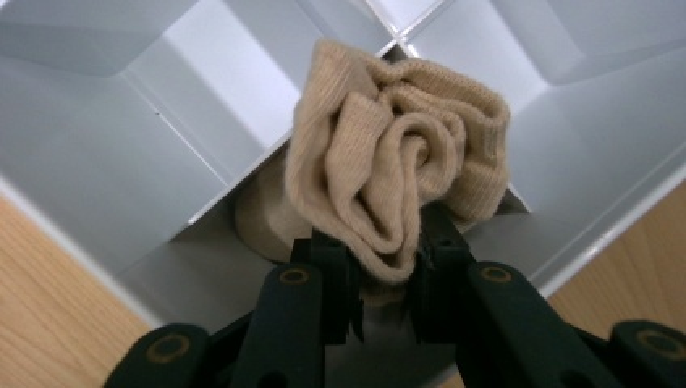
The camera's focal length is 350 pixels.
The photo places the point at column 256, row 16 at a depth of 13.2 cm.
In the real scene, the point at column 256, row 16 and the point at column 138, row 105 are separated by 5.5 cm, point to point.
Given the point at column 628, row 180 and the point at column 592, row 94, the farther one from the lens is the point at column 592, row 94.
The distance from the camera to the point at column 138, row 105 is 12.8 cm.
The distance between the lens and the point at column 505, row 20 is 14.0 cm.
The point at column 204, row 86 is at a depth of 13.5 cm.
The camera is separated from the point at column 159, row 55 by 13.1 cm.
The actual distance between the point at column 592, row 94 and the point at column 628, row 180 is close to 6.2 cm.
